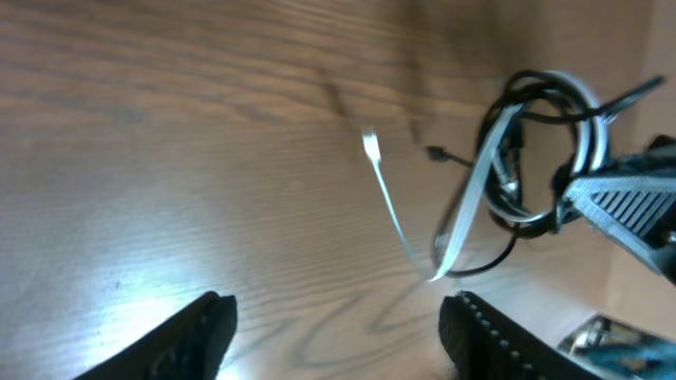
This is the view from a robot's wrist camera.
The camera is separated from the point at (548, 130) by 53 centimetres.
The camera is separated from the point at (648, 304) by 76 centimetres.
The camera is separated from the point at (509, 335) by 7 centimetres.
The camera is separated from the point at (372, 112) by 33 centimetres.
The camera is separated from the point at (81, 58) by 20 centimetres.
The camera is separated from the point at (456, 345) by 9 centimetres.
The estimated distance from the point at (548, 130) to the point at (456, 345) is 54 centimetres.
